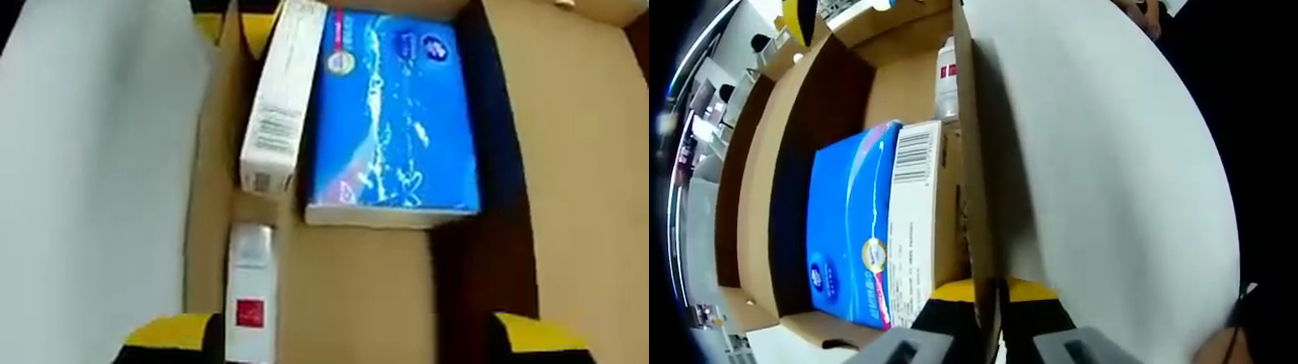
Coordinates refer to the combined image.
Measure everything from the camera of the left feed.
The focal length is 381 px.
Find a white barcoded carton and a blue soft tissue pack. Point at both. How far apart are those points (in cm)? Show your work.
White barcoded carton: pixel (282, 96), depth ≈ 20.4 cm
Blue soft tissue pack: pixel (393, 114), depth ≈ 21.7 cm
Gap in the image plane ≈ 6.3 cm
Depth gap = 21.7 - 20.4 = 1.3 cm
Total distance = sqrt(gap in the image plane^2 + depth gap^2) = sqrt(6.3^2 + 1.3^2) = 6.4 cm
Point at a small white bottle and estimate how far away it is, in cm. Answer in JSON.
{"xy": [251, 319], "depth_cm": 18.5}
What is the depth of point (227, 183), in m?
0.21
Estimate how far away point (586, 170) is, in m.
0.18
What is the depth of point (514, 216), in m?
0.18
